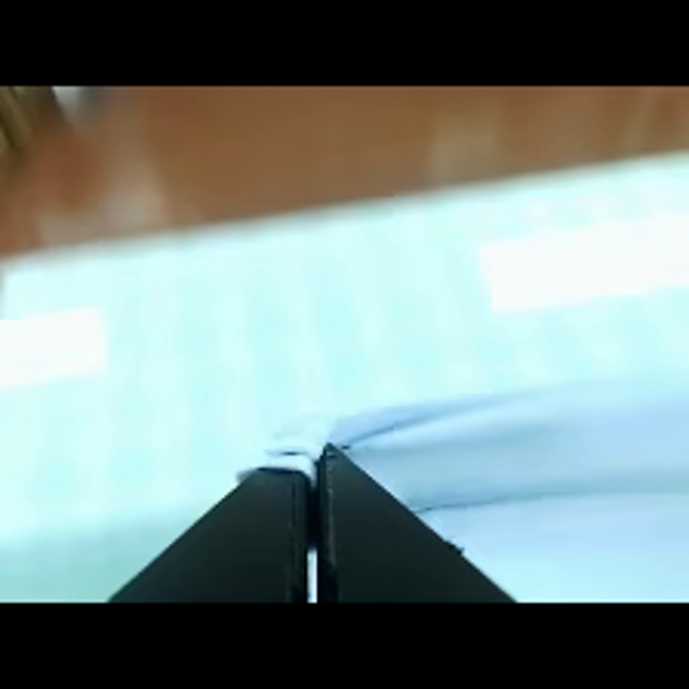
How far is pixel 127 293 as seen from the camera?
2.781 ft

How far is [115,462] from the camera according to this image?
0.732 m

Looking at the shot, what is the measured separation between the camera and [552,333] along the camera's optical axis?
0.787 metres

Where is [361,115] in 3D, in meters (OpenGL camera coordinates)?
(0.054, 0.322, -0.987)

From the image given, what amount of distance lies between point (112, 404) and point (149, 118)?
0.446 meters

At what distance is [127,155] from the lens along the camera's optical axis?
0.969 meters

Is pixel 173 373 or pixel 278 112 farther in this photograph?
pixel 278 112

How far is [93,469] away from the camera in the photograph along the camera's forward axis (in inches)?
28.70

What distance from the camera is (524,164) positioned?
920 mm

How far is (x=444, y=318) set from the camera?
80.7cm

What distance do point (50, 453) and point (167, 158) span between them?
0.425 metres

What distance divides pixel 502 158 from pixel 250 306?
0.376 metres

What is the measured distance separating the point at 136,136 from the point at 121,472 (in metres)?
0.488

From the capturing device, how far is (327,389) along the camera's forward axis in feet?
2.515

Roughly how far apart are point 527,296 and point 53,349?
20.65 inches

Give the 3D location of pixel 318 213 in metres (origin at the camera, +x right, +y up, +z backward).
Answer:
(-0.003, 0.174, -0.900)

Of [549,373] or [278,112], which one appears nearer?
[549,373]

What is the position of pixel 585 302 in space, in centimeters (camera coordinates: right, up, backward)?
(28.9, 5.8, -80.5)

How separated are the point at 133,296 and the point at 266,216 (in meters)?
0.187

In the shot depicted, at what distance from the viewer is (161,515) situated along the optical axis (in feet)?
2.293
